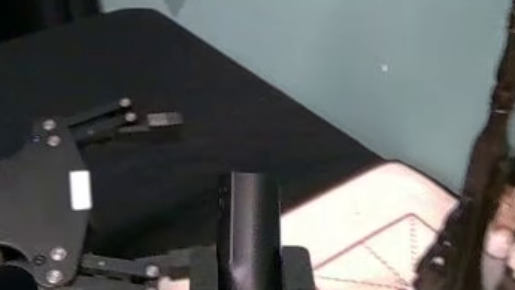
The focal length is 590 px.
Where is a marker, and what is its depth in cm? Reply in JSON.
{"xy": [251, 236], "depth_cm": 16.2}
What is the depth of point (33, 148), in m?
0.281
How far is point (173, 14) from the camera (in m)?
0.737
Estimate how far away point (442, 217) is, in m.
0.421
